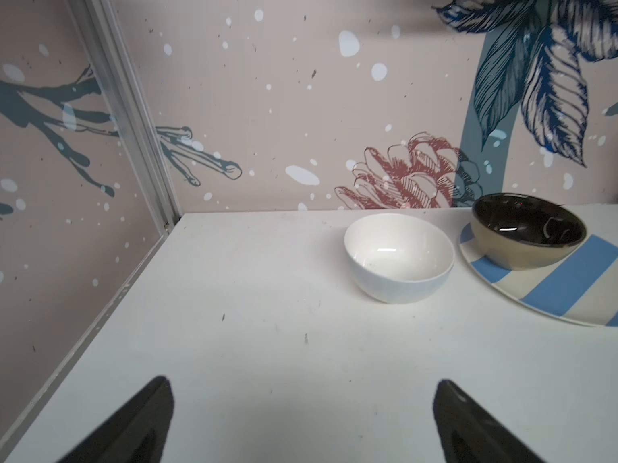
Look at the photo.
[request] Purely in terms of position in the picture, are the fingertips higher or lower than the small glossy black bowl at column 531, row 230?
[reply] Lower.
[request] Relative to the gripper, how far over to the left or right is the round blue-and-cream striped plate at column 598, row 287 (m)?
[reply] Right 0.342 metres.
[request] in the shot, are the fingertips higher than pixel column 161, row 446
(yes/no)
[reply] Yes.
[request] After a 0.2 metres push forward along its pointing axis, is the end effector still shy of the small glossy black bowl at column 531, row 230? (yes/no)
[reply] Yes.
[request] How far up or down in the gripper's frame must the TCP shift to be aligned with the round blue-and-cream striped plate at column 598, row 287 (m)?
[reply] Down 0.104 metres.
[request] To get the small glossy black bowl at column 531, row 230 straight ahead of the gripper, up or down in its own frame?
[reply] Down.
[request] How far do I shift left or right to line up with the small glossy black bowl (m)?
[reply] Right 0.295 metres.
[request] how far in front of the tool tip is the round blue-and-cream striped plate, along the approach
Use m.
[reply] 0.193 metres.
